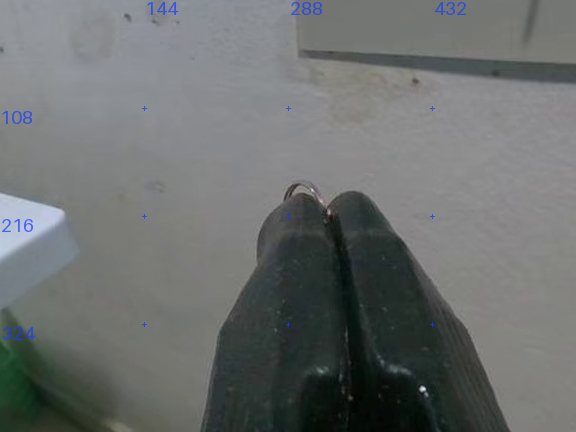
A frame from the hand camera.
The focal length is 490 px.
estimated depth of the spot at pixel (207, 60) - 42.0 cm.
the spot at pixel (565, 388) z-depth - 39.8 cm.
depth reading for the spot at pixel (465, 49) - 30.3 cm.
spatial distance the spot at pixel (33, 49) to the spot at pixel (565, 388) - 63.4 cm.
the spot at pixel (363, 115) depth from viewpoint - 36.7 cm.
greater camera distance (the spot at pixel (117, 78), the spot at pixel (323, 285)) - The spot at pixel (117, 78).
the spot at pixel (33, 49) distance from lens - 54.6 cm.
